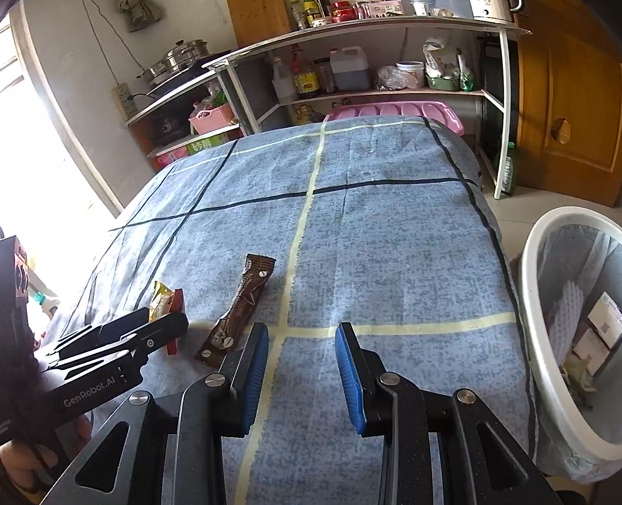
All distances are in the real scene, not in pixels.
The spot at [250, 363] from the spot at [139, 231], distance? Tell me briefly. Estimated: 35.1 cm.
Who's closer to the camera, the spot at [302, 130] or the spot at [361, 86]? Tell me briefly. Looks like the spot at [302, 130].
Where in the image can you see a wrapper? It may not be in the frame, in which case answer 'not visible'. [166, 300]
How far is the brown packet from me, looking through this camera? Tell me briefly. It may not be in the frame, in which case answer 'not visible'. Roughly 17.8 cm from the viewpoint.
